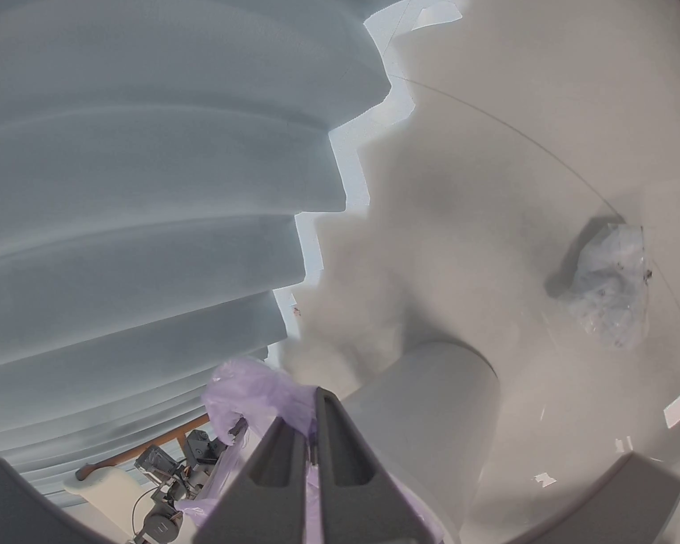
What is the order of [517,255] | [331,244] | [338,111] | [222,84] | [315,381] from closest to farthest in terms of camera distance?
1. [222,84]
2. [517,255]
3. [338,111]
4. [331,244]
5. [315,381]

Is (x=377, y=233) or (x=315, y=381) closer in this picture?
(x=377, y=233)

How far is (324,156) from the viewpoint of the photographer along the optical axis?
1.137 feet

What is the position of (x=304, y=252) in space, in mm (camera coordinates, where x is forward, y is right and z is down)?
(511, -79, -45)

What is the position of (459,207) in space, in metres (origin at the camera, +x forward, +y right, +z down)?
(0.286, 0.160, -0.086)

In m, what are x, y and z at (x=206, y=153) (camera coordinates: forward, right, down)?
(0.214, -0.144, -0.133)

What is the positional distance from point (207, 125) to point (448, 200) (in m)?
0.314

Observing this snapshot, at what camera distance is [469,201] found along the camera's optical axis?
0.277 m

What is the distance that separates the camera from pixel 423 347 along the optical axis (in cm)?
34.0

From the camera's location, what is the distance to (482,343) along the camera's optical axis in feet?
0.965

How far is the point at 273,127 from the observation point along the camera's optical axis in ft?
0.925

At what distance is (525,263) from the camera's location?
0.244m

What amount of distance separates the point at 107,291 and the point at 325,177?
0.364 meters

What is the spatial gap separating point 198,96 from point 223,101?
0.031 m

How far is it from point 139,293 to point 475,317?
48.3 centimetres

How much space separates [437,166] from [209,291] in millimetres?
396

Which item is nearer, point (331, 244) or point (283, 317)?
point (331, 244)

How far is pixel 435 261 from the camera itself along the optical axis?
0.324 metres

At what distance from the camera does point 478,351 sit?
0.300 m

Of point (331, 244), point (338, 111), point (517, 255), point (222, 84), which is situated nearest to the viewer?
point (222, 84)

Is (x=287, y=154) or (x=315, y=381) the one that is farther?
(x=315, y=381)

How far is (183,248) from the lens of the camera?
0.309 metres

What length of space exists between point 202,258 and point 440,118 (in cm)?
40.8
